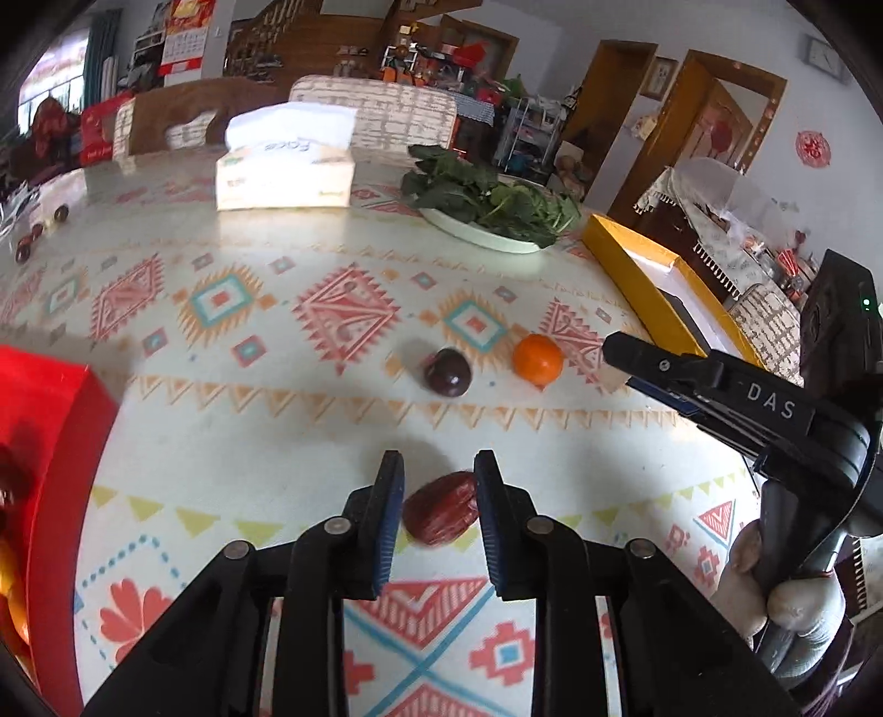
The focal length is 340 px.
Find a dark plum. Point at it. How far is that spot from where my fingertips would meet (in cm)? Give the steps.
Where the fingertips would meet: at (439, 460), depth: about 13.1 cm
Dark plum: at (448, 373), depth: about 18.0 cm
Forward = object depth - fingertip depth = 18.0 - 13.1 = 4.9 cm
Right of the fingertips: about 0.5 cm
Down from the fingertips: about -3.4 cm
Total distance = sqrt(forward^2 + right^2 + down^2) = sqrt(4.9^2 + 0.5^2 + (-3.4)^2) = 6.0 cm
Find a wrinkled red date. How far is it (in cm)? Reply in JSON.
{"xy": [440, 516], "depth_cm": 13.0}
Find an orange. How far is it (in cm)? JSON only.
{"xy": [537, 359], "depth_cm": 20.5}
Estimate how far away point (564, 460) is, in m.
0.189
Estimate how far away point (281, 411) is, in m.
0.161
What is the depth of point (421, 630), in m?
0.112
